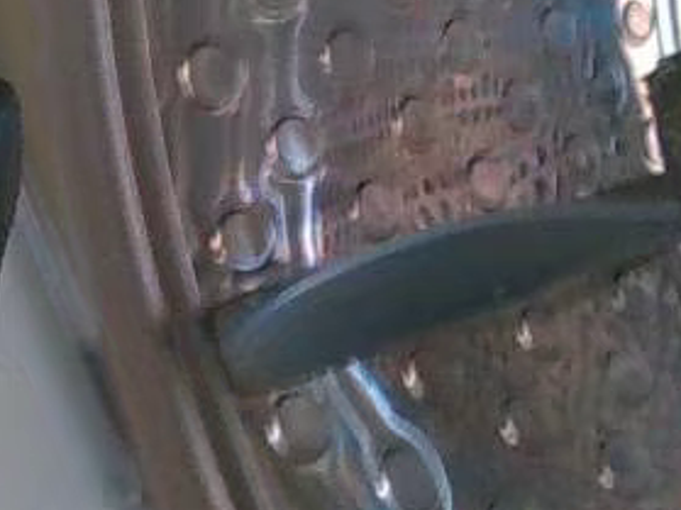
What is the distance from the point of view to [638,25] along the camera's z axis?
443 millimetres

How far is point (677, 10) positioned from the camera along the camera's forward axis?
17.61 inches

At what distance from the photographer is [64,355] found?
24.0 cm

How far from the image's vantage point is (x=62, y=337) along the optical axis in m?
0.243

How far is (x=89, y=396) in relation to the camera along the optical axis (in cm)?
24.1

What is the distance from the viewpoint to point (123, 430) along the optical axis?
0.247 metres
